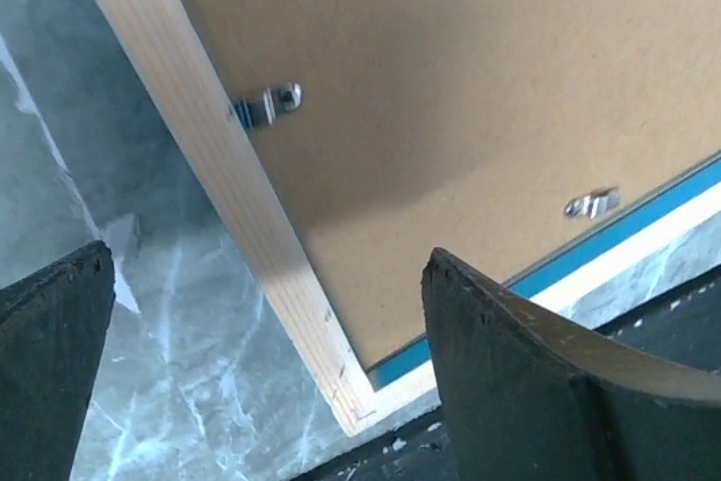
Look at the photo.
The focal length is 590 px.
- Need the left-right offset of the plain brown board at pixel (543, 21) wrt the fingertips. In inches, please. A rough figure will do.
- right: 3 in
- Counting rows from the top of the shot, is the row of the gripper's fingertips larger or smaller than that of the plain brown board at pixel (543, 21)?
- larger
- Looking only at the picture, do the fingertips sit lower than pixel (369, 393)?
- no
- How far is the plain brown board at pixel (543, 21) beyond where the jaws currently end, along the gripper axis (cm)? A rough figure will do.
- 6 cm
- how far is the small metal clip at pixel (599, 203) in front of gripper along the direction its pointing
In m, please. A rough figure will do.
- 0.05 m
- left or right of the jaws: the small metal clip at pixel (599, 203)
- right
